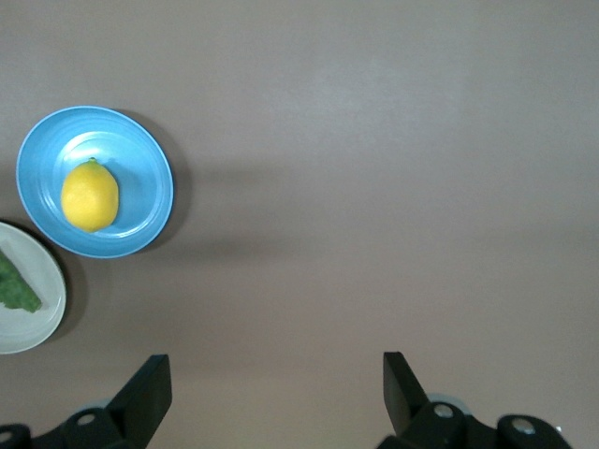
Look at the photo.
Say whether the surface at (195, 71) is located less than 0.3m from the camera that shot this.
Nope.
Any idea how far the surface at (202, 15) is from the surface at (562, 94)? Reply in plain English.
About 0.481m, straight-line.
I wonder if the surface at (346, 211) is further away from the camera than the surface at (576, 431).
Nope.
Checking: how far is the surface at (229, 324) from the surface at (429, 212)? Reply in plain English.
approx 0.335m
Depth to the surface at (562, 94), please. Reply in plain English.
It's roughly 0.479m from the lens.
What is the depth separation between the surface at (202, 15) and the surface at (229, 324), the farther of the two? Reply in plain English.
It's 0.100m farther away.
What's the depth of the surface at (429, 212) in this frame? Reply in plain English.
Its depth is about 0.513m.
how far is it the surface at (576, 431) to the surface at (195, 71)
Reply in plain English.
Straight line: 0.827m.
